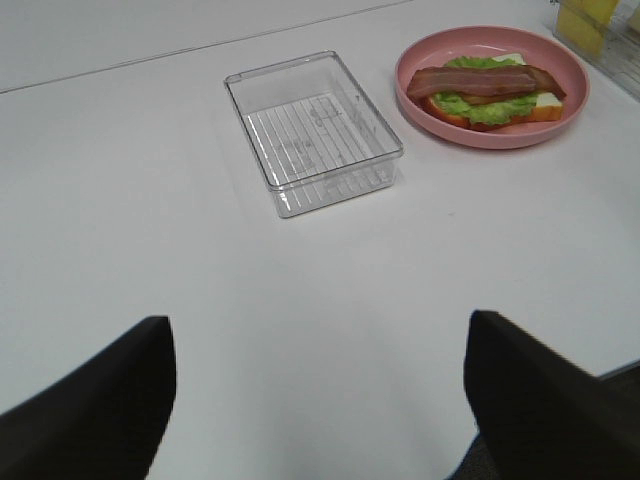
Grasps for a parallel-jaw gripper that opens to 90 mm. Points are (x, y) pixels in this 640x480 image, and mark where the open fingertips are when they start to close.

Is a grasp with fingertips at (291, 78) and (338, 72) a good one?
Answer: No

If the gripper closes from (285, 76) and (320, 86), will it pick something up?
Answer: No

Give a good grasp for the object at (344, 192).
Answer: [[336, 117], [399, 126]]

